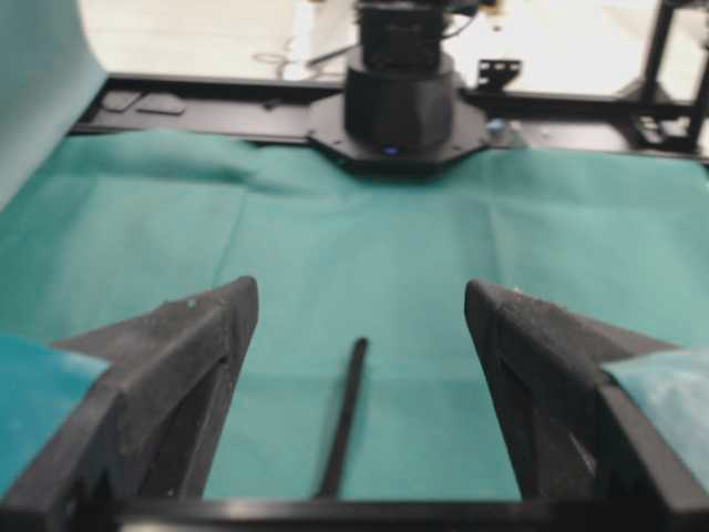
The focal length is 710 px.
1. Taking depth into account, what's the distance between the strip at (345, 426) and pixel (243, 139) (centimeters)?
43.8 cm
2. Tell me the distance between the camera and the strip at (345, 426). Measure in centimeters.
46.0 cm
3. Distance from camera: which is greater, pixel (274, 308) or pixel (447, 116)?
pixel (447, 116)
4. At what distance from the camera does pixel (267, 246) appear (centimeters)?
62.9 cm
